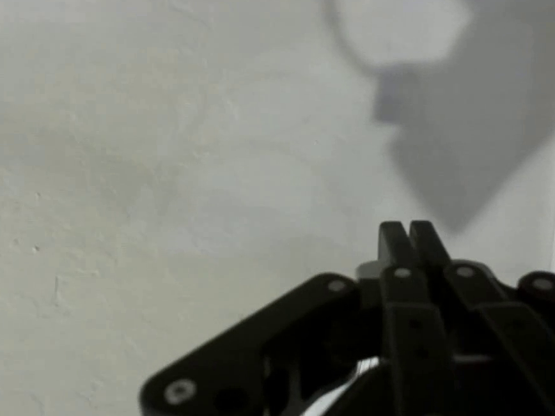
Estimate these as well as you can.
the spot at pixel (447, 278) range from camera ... 12 cm.
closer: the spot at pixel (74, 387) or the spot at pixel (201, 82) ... The spot at pixel (74, 387).
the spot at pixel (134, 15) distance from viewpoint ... 28 cm.
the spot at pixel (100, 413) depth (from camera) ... 24 cm.
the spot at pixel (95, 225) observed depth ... 27 cm.
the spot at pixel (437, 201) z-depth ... 31 cm.
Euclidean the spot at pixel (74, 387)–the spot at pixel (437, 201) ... 24 cm.
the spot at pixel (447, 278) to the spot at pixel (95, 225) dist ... 20 cm.
